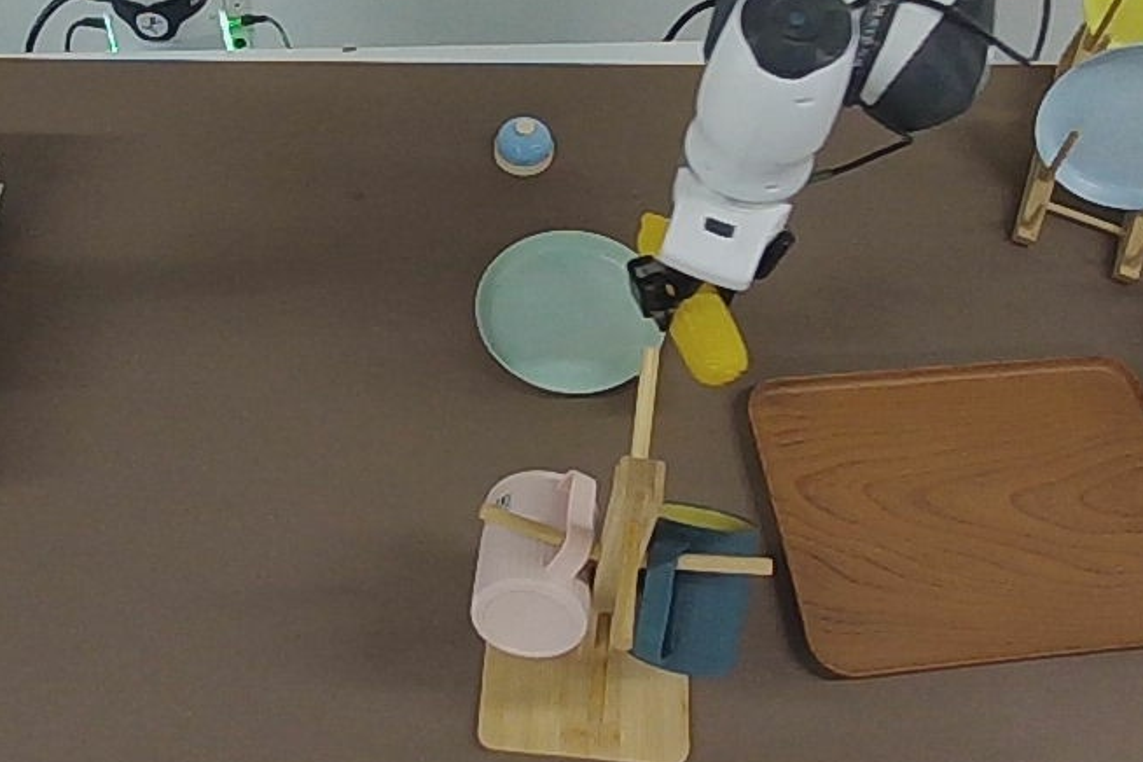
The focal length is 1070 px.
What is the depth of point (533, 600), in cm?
68.4
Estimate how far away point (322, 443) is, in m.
0.96
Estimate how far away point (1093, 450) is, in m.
0.96
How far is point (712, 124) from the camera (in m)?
0.70
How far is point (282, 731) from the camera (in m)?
0.82
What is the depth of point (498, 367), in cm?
100.8
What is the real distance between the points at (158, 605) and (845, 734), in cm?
55.2
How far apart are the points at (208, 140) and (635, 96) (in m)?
0.48
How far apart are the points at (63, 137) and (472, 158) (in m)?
0.45
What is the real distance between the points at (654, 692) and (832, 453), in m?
0.27
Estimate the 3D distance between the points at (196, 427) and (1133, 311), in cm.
90.7
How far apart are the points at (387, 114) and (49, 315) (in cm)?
41.2
